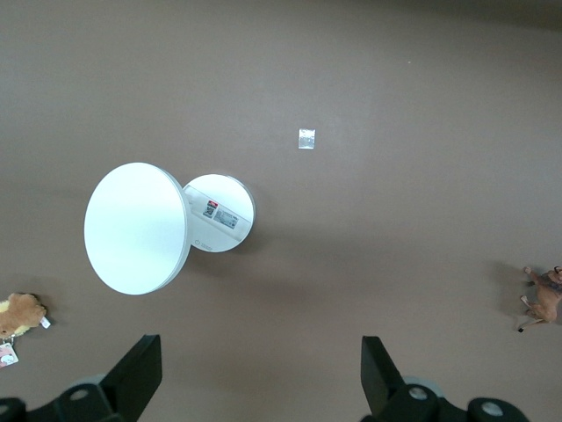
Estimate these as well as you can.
<question>i need the depth for the surface at (75, 297)
a) 56 centimetres
b) 106 centimetres</question>
<answer>a) 56 centimetres</answer>
<question>From the camera's point of view, how much farther is the surface at (325, 219) than the surface at (141, 385)?
a) 59 centimetres
b) 29 centimetres
c) 41 centimetres</question>
<answer>c) 41 centimetres</answer>
<question>Give me the depth of the surface at (396, 335).
a) 32 centimetres
b) 18 centimetres
c) 57 centimetres
d) 101 centimetres</question>
<answer>c) 57 centimetres</answer>
<question>How far away from the viewer does the surface at (363, 278) sit?
a) 56 centimetres
b) 97 centimetres</question>
<answer>a) 56 centimetres</answer>
